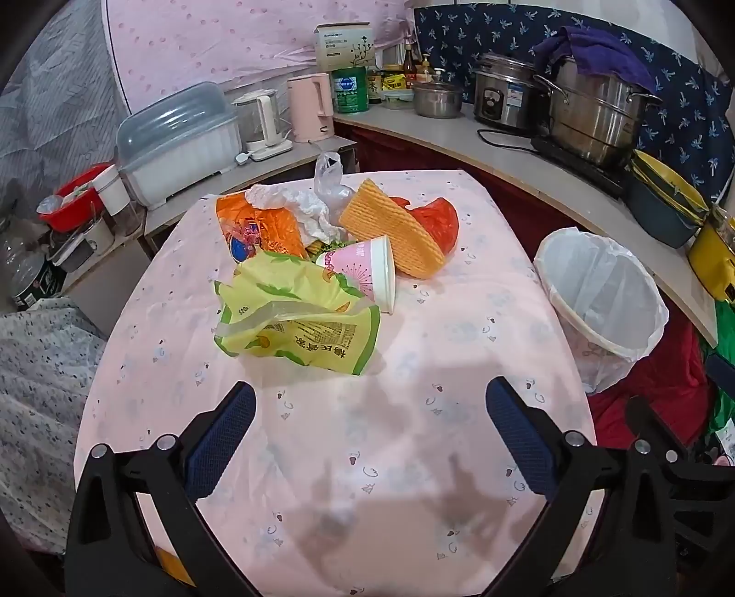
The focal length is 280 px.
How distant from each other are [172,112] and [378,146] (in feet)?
2.228

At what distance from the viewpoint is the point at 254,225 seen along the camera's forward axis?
1.071 feet

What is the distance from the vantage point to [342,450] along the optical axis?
22.3cm

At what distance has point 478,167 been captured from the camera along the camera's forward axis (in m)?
0.543

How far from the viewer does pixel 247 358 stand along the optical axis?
0.293 m

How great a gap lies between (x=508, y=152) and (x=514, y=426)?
0.713 metres

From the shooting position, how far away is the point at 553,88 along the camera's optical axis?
0.432m

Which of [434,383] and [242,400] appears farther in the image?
[434,383]

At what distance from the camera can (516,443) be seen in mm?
79

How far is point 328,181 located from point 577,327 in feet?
1.245

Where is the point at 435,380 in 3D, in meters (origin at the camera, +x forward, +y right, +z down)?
(0.262, 0.065, 0.081)

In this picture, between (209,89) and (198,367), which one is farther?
(209,89)

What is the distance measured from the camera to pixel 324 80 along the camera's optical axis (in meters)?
0.669

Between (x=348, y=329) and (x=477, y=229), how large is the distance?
0.294m

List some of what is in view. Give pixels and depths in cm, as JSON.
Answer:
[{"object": "pink tablecloth", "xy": [413, 331], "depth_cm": 30.3}]

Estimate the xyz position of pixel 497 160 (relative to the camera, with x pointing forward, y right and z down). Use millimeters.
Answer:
(538, 291, -311)

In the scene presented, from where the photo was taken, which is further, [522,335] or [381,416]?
[522,335]

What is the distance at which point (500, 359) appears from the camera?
269 millimetres
